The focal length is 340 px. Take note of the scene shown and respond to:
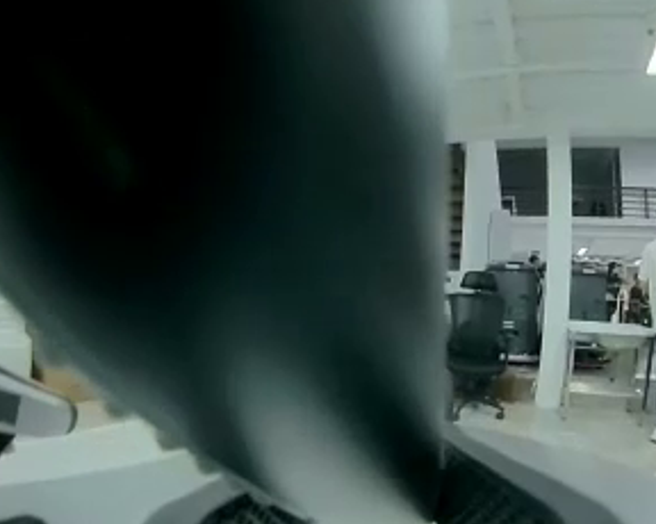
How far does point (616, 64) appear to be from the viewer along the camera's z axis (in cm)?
196.6

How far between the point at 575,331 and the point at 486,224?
2241mm

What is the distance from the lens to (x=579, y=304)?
2845mm

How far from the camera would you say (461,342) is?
298.6cm

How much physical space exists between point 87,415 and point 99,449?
179.6cm

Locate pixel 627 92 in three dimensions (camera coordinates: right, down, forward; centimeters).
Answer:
(269.6, -160.1, 224.6)

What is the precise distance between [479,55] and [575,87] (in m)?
1.004

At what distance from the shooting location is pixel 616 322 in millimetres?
2446

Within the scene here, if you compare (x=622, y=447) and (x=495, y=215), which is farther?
(x=495, y=215)

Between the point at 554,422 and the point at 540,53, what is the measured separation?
10.020 feet

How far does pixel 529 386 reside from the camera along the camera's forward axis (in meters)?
2.808

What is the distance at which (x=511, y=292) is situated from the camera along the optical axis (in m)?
3.160

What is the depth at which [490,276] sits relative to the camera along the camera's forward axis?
9.879 feet

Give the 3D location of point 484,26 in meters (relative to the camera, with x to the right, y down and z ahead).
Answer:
(1.096, -1.763, 2.073)

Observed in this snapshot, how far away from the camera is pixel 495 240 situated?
15.479 feet

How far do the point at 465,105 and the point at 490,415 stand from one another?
305.1 centimetres

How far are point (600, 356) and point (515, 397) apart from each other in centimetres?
105.7

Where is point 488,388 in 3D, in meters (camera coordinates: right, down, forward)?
(1.527, 1.246, 2.988)

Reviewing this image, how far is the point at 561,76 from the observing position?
236.8 centimetres

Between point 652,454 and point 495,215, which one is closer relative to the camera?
point 652,454
